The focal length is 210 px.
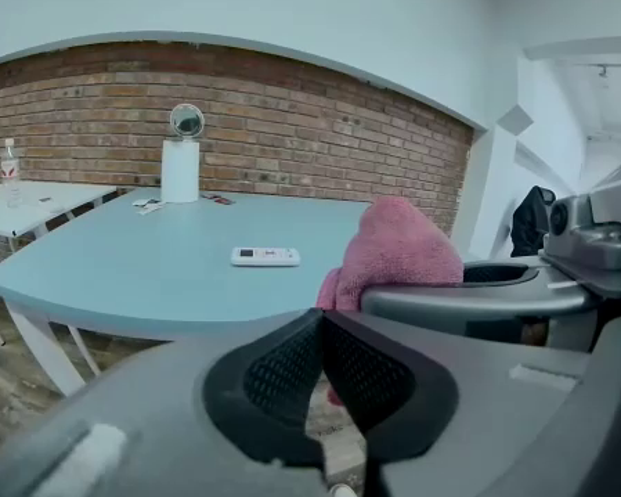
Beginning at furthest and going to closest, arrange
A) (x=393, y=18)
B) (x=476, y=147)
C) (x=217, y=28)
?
(x=476, y=147), (x=393, y=18), (x=217, y=28)

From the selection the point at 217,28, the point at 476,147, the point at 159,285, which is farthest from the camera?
the point at 476,147

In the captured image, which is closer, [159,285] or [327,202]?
[159,285]

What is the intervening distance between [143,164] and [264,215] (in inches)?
26.14

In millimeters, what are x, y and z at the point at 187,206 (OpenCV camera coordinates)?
(-415, -126, 636)

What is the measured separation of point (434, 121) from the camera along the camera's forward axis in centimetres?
106.7

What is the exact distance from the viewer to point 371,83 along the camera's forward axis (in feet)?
2.843

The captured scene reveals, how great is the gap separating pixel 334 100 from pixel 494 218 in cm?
158.3

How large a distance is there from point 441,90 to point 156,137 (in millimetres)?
1540

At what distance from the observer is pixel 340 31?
607 millimetres

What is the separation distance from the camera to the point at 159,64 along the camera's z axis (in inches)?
22.69

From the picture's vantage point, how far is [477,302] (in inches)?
2.73

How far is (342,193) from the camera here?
1.091 meters

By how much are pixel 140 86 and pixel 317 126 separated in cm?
86.6

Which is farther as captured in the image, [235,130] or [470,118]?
[470,118]

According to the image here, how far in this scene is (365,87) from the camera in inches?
34.31

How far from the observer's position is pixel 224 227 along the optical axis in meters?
0.536

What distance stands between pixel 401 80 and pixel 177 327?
4.117ft

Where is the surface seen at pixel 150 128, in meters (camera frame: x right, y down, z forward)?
(-0.728, -0.498, 0.696)

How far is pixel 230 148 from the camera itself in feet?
2.755

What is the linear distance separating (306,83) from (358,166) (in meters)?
0.514

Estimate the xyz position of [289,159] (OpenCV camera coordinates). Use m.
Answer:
(-0.104, -0.424, 0.937)
